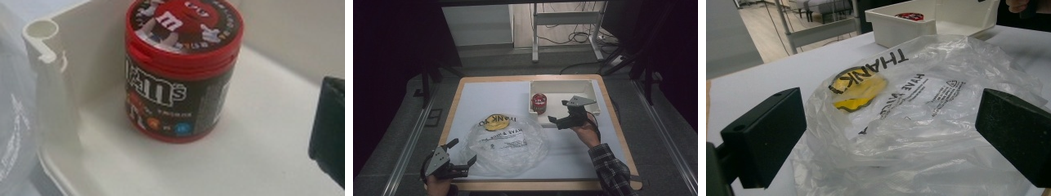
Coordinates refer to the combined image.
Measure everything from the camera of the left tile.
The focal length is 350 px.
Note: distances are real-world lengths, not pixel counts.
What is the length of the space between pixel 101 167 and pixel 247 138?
9.4 cm

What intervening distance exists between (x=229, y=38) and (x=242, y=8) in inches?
4.65

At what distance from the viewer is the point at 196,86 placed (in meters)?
0.191

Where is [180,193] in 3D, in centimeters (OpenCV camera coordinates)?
(0.3, 5.3, 20.7)

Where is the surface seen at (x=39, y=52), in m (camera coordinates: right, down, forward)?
(-0.062, -0.021, 0.157)

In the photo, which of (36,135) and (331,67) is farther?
(331,67)

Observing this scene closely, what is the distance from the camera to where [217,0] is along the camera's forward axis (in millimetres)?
210

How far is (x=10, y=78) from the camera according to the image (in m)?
0.174

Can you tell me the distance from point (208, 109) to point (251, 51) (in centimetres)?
10.9

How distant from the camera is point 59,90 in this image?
167 mm

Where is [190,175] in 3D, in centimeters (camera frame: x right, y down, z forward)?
(0.9, 4.5, 21.5)

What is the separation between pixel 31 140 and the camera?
0.554 ft

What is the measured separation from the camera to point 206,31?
0.186 m

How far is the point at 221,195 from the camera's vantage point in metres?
0.210

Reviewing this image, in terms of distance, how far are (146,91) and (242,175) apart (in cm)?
7.5

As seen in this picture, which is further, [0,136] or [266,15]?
[266,15]

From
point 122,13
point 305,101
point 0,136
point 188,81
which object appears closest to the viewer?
point 0,136

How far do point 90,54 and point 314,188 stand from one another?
0.494 feet

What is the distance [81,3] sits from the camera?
188 millimetres

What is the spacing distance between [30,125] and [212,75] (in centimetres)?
9.7

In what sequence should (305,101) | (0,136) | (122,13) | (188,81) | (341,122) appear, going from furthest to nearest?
1. (305,101)
2. (122,13)
3. (188,81)
4. (0,136)
5. (341,122)

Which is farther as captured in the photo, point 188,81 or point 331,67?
point 331,67

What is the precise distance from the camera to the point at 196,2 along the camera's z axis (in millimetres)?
204
